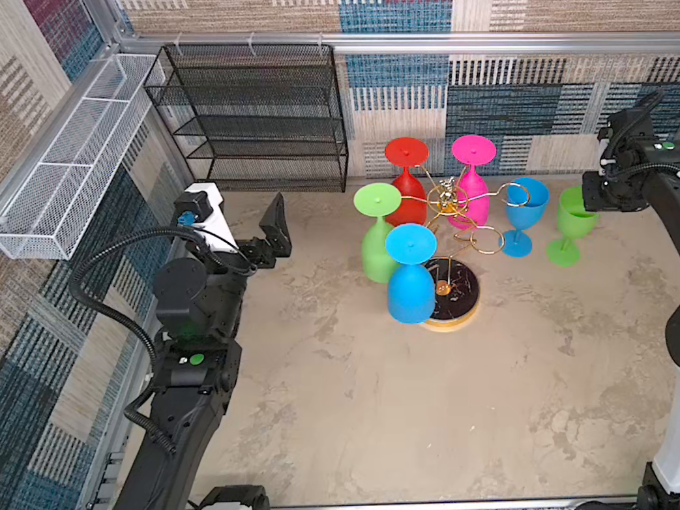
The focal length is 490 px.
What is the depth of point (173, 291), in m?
0.525
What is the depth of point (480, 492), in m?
0.792
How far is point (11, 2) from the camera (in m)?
0.710
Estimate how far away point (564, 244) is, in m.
1.063
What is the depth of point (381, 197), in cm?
78.8
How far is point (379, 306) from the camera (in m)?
0.846
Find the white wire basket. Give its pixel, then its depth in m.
(41, 225), 0.702 m
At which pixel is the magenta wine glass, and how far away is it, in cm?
(472, 150), 85.1 cm
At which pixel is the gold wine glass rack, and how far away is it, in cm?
(456, 282), 103.0 cm
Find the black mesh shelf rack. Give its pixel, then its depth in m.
(257, 118), 1.118 m
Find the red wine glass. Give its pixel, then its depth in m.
(407, 152), 0.849 m
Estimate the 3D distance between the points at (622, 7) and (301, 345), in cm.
88.9
